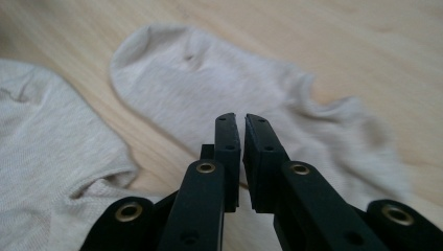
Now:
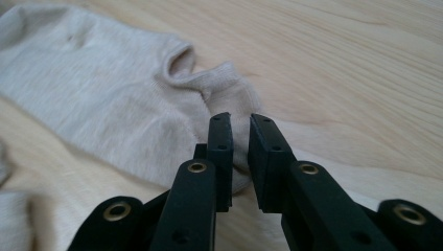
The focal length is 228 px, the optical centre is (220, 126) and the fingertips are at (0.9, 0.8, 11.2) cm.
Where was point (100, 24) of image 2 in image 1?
[216, 46]
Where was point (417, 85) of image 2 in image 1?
out of view
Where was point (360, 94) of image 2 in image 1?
out of view
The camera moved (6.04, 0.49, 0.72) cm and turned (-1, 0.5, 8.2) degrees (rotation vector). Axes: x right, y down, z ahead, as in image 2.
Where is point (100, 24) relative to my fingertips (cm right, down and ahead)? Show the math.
In image 1: (216, 46)
Lens distortion: small
With the camera's turn undone = (216, 46) rotated by (1, -0.5, -8.2) degrees = (202, 43)
Disparity in x = 202 - 100 = 102 px
Pixels from centre = 202 - 220 = -18 px
Depth = (focal length * move right - pixels from centre * move ahead) / disparity = (228 * 6.04 - (-18) * 0.72) / 102 = (1377.12 - (-12.96)) / 102 = 1390.08 / 102 = 13.6 cm
Right of the camera = (x - centre x) * depth / focal length = (100 - 220) * 13.6 / 228 = -7.2 cm
Down from the camera = (y - centre y) * depth / focal length = (24 - 126) * 13.6 / 228 = -6.1 cm
From the fingertips = (right, down, depth) - fingertips = (-7.2, -6.1, 13.6) - (0.9, 0.8, 11.2) = (-8.1, -6.9, 2.4) cm
Would closing now pinch that exact spot? no
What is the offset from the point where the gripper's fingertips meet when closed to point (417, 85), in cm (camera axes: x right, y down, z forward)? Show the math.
In image 1: out of view, so can't triangulate
Depth by eye: about 13.5 cm
Right of the camera: about 11.8 cm
Down from the camera: about -2.5 cm
From the fingertips = (right, down, depth) - fingertips = (11.8, -2.5, 13.5) - (0.9, 0.8, 11.2) = (10.9, -3.3, 2.3) cm
Would closing now pinch that exact spot? no
